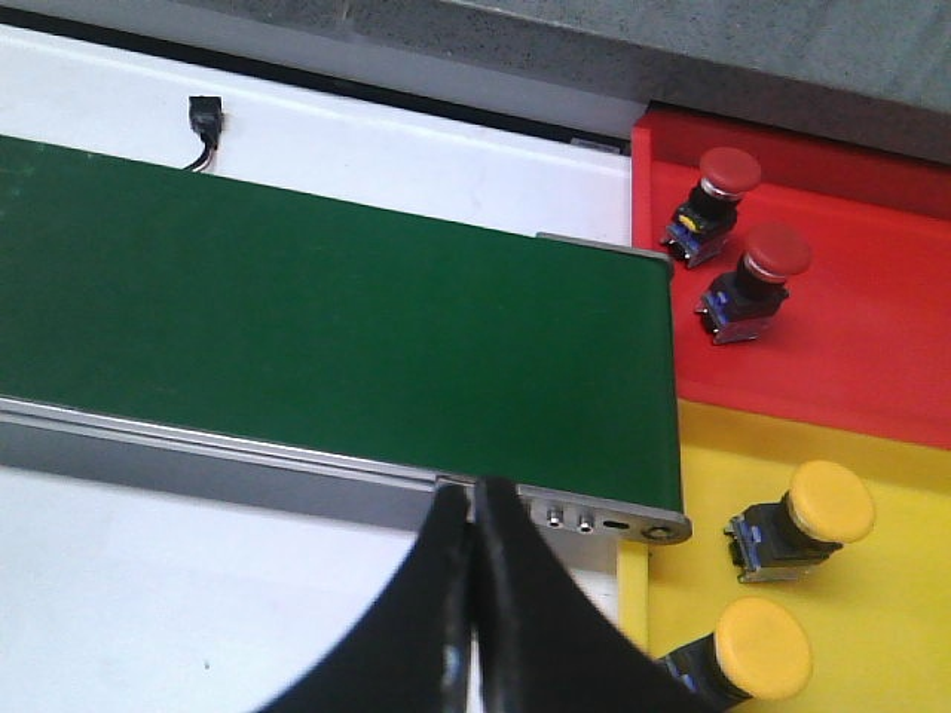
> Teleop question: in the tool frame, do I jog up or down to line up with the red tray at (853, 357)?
down
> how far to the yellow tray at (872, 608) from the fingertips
34.2cm
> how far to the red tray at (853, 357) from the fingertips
42.7cm
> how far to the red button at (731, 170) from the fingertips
38.7cm
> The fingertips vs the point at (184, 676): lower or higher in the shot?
higher
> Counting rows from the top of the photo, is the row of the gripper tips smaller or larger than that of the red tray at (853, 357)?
larger
